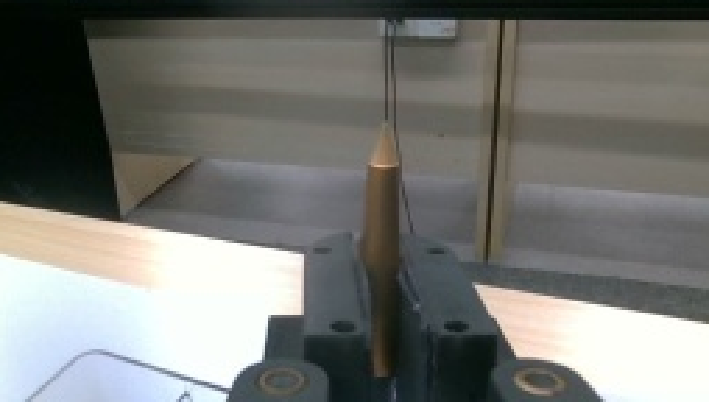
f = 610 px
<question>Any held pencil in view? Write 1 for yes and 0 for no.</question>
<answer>1</answer>
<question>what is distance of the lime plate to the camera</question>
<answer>lime plate not found</answer>
